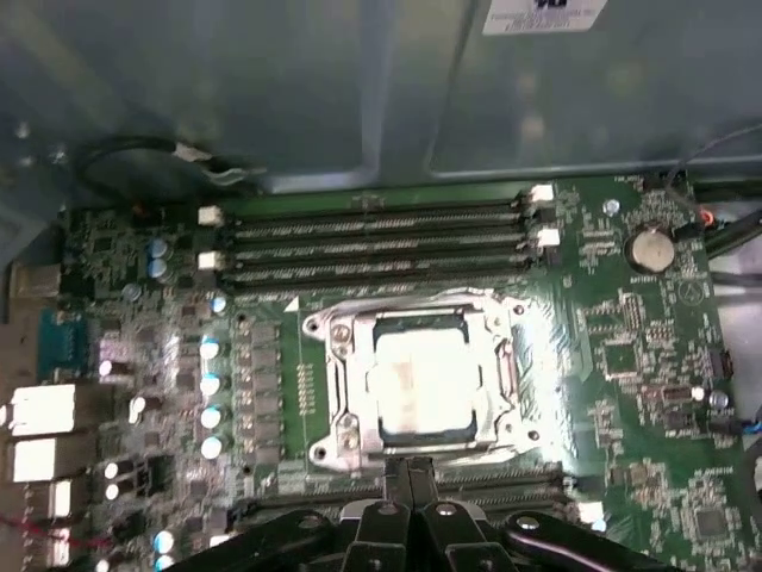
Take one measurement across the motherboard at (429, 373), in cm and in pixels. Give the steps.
Actual size ≈ 30.7 cm
Edges: (37, 374), (731, 373)
Apparent size = sqrt((731 - 37)^2 + (374 - 373)^2) = 694 px
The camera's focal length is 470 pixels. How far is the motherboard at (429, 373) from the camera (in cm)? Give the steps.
Depth = focal length * actual size / apparent size = 470 * 30.7 / 694 = 20.8 cm
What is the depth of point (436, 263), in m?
0.221
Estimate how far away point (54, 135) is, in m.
0.161
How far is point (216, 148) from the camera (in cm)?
18.6
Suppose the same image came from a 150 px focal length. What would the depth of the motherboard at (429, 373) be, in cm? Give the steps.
Depth = focal length * actual size / apparent size = 150 * 30.7 / 694 = 6.6 cm
